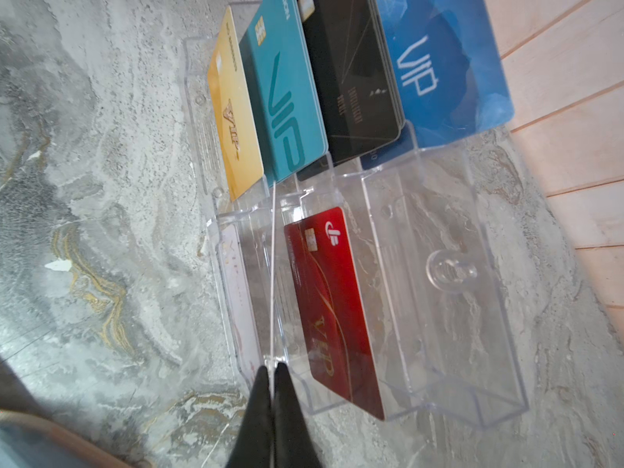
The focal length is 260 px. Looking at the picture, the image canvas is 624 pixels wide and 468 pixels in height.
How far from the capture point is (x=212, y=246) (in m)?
0.165

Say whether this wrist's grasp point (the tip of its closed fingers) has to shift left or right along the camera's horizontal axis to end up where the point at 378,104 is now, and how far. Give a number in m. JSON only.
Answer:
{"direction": "right", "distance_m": 0.043}

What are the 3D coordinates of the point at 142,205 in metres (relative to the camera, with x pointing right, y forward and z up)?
(-0.106, 0.150, 0.017)

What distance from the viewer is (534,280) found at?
281 mm

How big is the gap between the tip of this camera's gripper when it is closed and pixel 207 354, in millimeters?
84

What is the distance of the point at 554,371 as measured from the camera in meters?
0.278

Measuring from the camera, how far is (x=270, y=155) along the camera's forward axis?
0.146 m

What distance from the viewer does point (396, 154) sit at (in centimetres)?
11.8

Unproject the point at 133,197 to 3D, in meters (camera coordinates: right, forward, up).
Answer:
(-0.112, 0.148, 0.021)

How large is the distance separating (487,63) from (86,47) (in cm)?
21.7

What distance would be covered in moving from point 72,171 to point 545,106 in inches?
16.11

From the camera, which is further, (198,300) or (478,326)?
(478,326)

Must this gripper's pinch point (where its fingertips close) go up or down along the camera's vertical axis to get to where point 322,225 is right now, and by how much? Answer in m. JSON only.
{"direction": "up", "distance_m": 0.053}

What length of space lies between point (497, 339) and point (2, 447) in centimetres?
33.6

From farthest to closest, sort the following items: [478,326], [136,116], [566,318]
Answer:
[566,318]
[478,326]
[136,116]

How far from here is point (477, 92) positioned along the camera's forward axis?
0.110 meters

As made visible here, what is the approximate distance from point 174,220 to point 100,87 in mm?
92

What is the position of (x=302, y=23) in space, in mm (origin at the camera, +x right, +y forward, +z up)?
(-5, 130, 98)

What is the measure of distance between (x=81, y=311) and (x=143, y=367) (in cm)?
4.7

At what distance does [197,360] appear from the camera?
15.5 cm

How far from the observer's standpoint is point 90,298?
13.4 cm

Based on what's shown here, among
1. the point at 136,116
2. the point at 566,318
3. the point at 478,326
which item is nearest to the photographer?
the point at 136,116

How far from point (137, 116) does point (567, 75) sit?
365mm

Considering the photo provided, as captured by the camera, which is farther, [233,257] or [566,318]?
[566,318]

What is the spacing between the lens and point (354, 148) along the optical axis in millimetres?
121

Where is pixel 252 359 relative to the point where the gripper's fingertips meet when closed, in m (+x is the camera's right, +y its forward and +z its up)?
(-0.023, 0.074, -0.028)

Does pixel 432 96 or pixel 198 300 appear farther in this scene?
pixel 198 300
